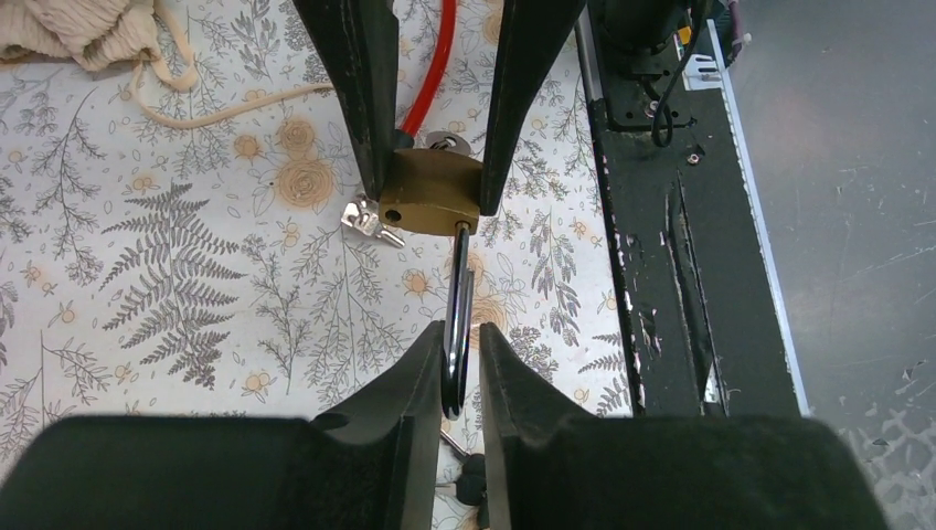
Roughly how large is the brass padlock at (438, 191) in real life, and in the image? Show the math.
Actual size ≈ 2.9 cm
Endpoints: (383, 189), (480, 194)
Apparent size = √((480 − 383)² + (194 − 189)²) = 97 px
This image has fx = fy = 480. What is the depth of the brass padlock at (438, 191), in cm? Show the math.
Depth = focal length × actual size ÷ apparent size = 480 × 2.9 ÷ 97 = 14.4 cm
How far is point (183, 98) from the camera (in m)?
0.38
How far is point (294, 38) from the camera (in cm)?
39.9
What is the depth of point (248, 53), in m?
0.39
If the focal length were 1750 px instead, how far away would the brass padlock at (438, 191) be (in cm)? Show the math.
Depth = focal length × actual size ÷ apparent size = 1750 × 2.9 ÷ 97 = 52.3 cm
